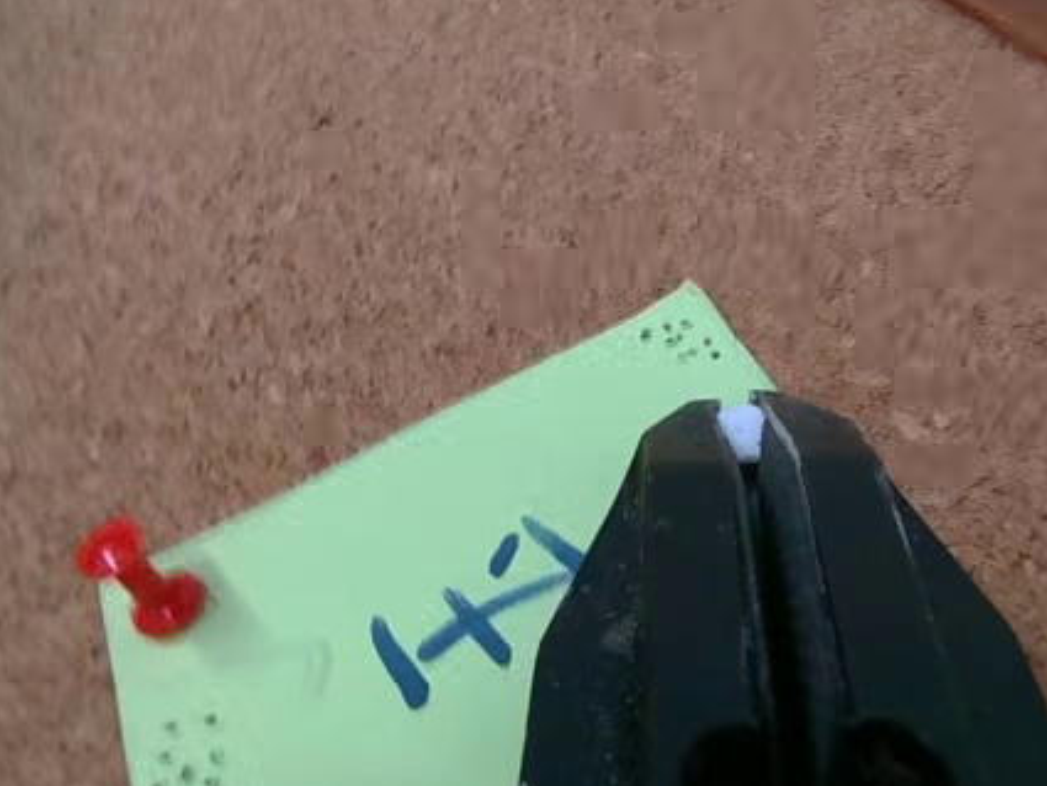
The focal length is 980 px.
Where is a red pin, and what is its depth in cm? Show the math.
Location: (149, 582)
Opposite edges: (94, 529), (191, 626)
Apparent span = sqrt((191 - 94)^2 + (626 - 529)^2) = 137 px
Physical span: about 1.5 cm
Distance from the camera = focal length * physical span / apparent span = 980 * 1.5 / 137 = 10.7 cm
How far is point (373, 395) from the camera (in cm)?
11.9
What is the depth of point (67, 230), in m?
0.141
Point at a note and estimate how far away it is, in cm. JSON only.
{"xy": [365, 683], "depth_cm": 9.7}
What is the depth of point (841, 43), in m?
0.154
